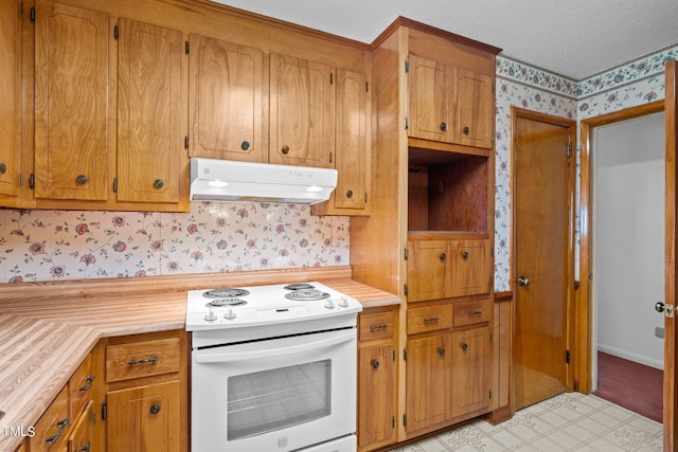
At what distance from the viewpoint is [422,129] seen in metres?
2.03

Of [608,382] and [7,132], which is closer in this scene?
[7,132]

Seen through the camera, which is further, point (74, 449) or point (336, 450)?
point (336, 450)

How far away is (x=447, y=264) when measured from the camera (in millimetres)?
2098

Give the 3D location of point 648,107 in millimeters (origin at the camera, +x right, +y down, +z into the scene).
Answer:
(2119, -811, 2381)

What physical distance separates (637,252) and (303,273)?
128 inches

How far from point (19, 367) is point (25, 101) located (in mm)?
1147

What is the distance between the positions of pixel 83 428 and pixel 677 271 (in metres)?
2.57

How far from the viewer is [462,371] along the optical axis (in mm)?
2164

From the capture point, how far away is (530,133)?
2561 millimetres

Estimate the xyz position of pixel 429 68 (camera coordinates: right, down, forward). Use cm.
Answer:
(53, -92, 204)

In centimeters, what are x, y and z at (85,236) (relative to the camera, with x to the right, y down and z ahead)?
(-134, 6, 185)

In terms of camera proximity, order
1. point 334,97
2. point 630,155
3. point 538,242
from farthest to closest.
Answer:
point 630,155
point 538,242
point 334,97

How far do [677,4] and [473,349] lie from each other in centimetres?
219

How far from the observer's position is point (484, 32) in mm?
2098

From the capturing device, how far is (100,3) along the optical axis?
1.63 m

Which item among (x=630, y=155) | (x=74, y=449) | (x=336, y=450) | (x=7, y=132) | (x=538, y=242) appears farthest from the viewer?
(x=630, y=155)

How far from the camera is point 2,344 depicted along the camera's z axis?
3.84 ft

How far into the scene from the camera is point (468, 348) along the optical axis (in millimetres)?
2186

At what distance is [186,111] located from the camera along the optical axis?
5.84 feet

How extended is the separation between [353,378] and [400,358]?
0.33 m

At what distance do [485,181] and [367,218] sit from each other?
81 centimetres
